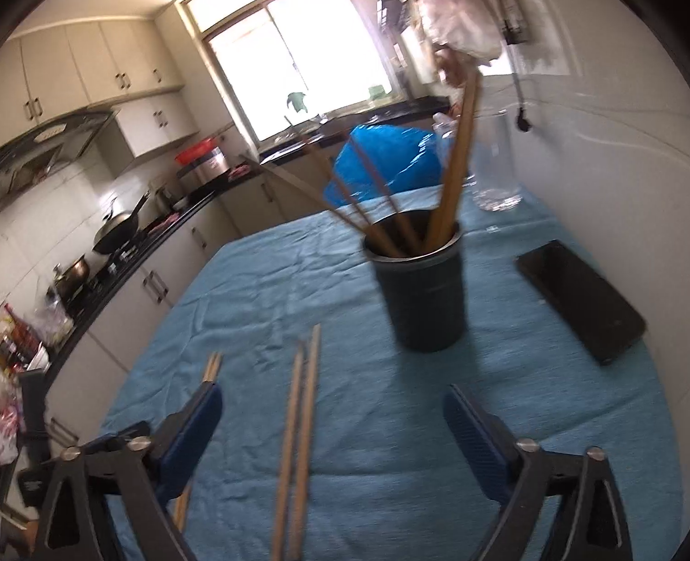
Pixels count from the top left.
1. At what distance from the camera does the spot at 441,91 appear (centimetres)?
117.6 centimeters
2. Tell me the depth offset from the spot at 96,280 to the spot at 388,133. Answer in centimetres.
-26.9 centimeters
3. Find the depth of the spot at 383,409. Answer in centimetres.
20.5 centimeters
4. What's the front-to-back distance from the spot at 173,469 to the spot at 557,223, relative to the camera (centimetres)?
24.5 centimeters
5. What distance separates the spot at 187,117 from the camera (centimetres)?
166.2 centimeters
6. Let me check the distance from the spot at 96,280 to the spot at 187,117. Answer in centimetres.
145.0 centimeters
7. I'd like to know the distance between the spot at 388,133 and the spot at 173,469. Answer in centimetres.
82.4 centimeters
